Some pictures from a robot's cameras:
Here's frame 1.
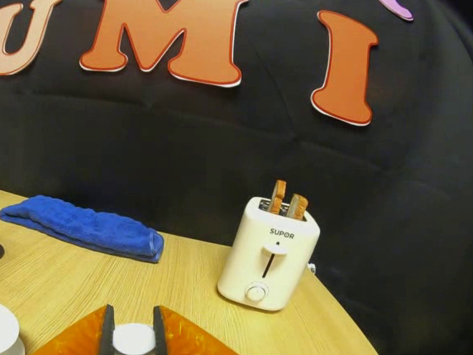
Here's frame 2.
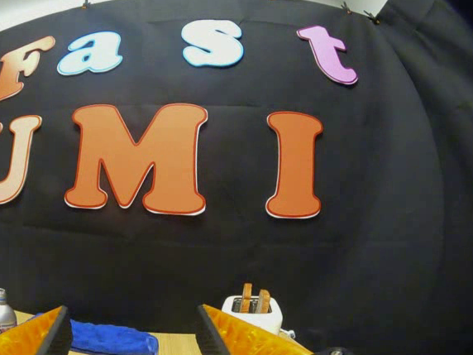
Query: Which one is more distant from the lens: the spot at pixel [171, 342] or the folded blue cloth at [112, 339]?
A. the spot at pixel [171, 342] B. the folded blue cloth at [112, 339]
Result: A
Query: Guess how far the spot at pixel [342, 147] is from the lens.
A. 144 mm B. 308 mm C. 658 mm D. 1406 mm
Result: C
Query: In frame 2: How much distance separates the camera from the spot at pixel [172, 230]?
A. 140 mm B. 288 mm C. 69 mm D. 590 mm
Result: D
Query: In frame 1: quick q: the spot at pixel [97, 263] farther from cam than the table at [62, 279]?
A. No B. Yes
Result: B
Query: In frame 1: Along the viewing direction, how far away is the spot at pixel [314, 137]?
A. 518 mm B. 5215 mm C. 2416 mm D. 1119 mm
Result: A
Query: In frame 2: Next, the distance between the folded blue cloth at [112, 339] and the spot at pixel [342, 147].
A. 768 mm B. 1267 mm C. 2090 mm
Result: A
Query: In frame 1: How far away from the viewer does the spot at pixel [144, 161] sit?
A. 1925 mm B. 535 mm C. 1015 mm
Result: B
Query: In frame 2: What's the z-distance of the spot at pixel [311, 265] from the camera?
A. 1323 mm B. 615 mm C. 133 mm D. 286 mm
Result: B
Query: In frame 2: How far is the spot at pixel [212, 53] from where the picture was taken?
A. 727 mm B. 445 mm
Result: A
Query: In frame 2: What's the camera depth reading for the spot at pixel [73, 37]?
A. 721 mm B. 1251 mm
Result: A
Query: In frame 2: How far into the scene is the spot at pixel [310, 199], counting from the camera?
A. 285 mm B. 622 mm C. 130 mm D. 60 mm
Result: B
